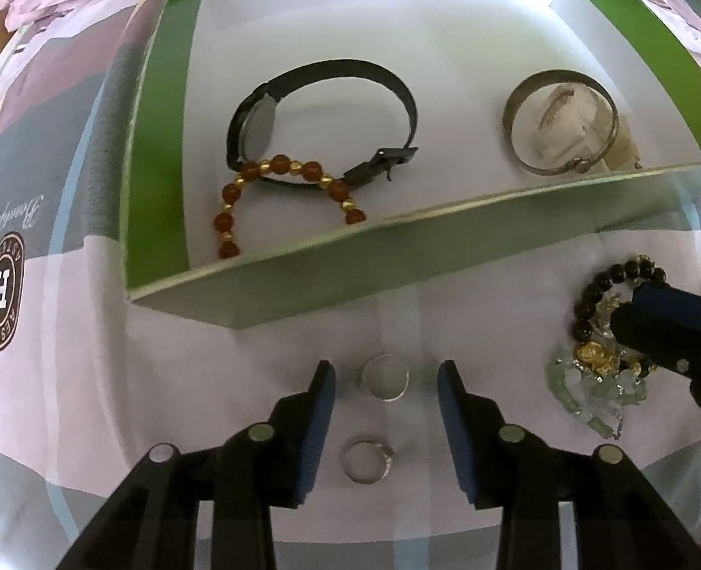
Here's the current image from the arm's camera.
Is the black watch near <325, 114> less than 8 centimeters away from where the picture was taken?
no
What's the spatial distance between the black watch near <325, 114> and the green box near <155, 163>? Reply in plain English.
Around 9.3 centimeters.
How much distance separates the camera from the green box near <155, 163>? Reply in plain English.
Close to 8.5 centimeters.
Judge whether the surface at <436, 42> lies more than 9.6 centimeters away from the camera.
yes
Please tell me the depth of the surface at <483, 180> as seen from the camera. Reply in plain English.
Looks like 14.2 centimeters.
